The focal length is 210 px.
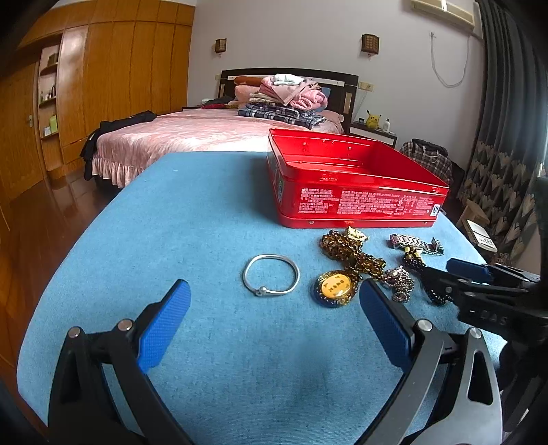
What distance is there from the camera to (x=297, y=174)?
0.19 metres

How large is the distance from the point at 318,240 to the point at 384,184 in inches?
3.79

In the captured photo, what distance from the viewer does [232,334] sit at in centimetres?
12.5

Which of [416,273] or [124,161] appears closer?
[416,273]

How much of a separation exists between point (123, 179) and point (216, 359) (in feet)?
3.93

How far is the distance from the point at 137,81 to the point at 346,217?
347.3 centimetres

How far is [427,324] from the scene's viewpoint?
0.06m

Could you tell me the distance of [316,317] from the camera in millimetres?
141

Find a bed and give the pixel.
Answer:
(188, 134)

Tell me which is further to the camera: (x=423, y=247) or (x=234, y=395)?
(x=423, y=247)

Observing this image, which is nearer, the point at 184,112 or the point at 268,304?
the point at 268,304

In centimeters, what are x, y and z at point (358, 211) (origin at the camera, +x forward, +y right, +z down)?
(22.5, 9.3, -1.5)

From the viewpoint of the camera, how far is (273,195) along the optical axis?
284 millimetres

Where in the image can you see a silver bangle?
[262, 291]

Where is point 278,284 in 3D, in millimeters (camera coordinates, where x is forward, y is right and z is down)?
(165, 3, 48)

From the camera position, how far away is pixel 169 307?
8.1 centimetres

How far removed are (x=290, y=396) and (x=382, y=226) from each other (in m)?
0.22

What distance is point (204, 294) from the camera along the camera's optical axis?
14.9cm

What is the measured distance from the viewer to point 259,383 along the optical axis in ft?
0.32
